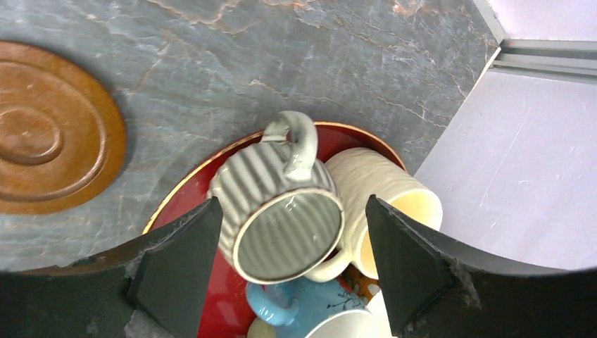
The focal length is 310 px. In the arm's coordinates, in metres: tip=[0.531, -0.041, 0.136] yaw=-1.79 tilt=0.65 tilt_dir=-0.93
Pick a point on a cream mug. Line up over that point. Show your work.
Cream mug: pixel (272, 186)
Spot straight below the gripper: (244, 152)
Offset right in the picture ≈ 0.007 m
Offset up in the picture ≈ -0.011 m
Picture right, in the arm's axes = (cos(yaw), sin(yaw)) = (cos(-1.79), sin(-1.79)) = (-0.217, -0.976)
Picture up, in the arm's axes = (-sin(yaw), cos(yaw)) = (0.976, -0.217)
Move = offset right × picture right + offset up × picture up = 0.007 × (-0.217, -0.976) + (-0.011) × (0.976, -0.217) = (-0.012, -0.004) m
Target = tip + move = (0.531, -0.041) + (-0.012, -0.004) = (0.519, -0.045) m
Distance to move = √((-0.012)² + (-0.004)²) = 0.013 m
Lined up before the move (within 0.02 m)? 0.013 < 0.02, so yes
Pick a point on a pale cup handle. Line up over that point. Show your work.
Pale cup handle: pixel (293, 122)
Spot straight below the gripper: (244, 152)
Offset right in the picture ≈ 0.025 m
Offset up in the picture ≈ 0.026 m
Picture right, in the arm's axes = (cos(yaw), sin(yaw)) = (cos(-1.79), sin(-1.79)) = (-0.217, -0.976)
Picture up, in the arm's axes = (-sin(yaw), cos(yaw)) = (0.976, -0.217)
Move = offset right × picture right + offset up × picture up = 0.025 × (-0.217, -0.976) + 0.026 × (0.976, -0.217) = (0.020, -0.030) m
Target = tip + move = (0.531, -0.041) + (0.020, -0.030) = (0.551, -0.071) m
Distance to move = √(0.020² + (-0.030)²) = 0.036 m
Lined up before the move (within 0.02 m)? 0.036 ≥ 0.02, so no
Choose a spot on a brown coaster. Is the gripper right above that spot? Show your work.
Brown coaster: pixel (63, 132)
Spot straight below the gripper: (244, 152)
Offset right in the picture ≈ -0.109 m
Offset up in the picture ≈ 0.019 m
Picture right, in the arm's axes = (cos(yaw), sin(yaw)) = (cos(-1.79), sin(-1.79)) = (-0.217, -0.976)
Picture up, in the arm's axes = (-sin(yaw), cos(yaw)) = (0.976, -0.217)
Move = offset right × picture right + offset up × picture up = -0.109 × (-0.217, -0.976) + 0.019 × (0.976, -0.217) = (0.042, 0.102) m
Target = tip + move = (0.531, -0.041) + (0.042, 0.102) = (0.573, 0.061) m
Distance to move = √(0.042² + 0.102²) = 0.110 m
Lined up (within 0.02 m)? 0.110 ≥ 0.02, so no
